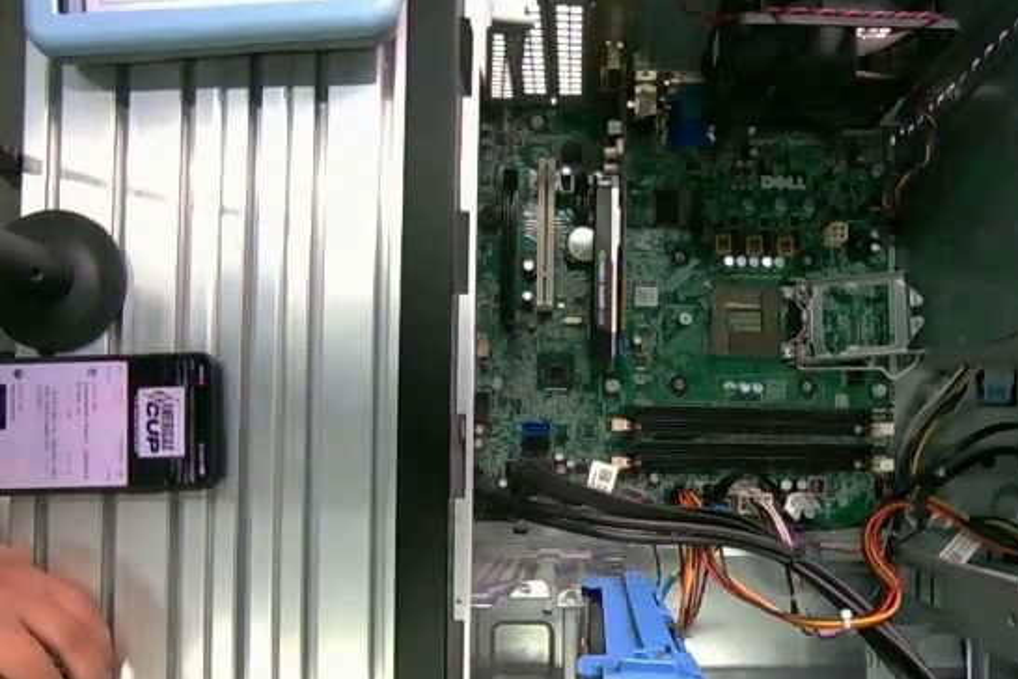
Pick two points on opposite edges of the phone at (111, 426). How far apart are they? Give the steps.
True size ~ 7.8 cm
Edges: (110, 356), (112, 490)
Size in pixels = sqrt((112 - 110)**2 + (490 - 356)**2) = 134 px
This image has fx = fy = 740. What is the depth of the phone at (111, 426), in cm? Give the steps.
Depth = focal length * true size / size in pixels = 740 * 7.8 / 134 = 43.1 cm
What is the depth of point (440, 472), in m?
0.27
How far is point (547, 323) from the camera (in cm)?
42.7
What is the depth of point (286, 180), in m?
0.44
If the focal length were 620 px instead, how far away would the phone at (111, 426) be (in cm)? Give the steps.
Depth = focal length * true size / size in pixels = 620 * 7.8 / 134 = 36.1 cm
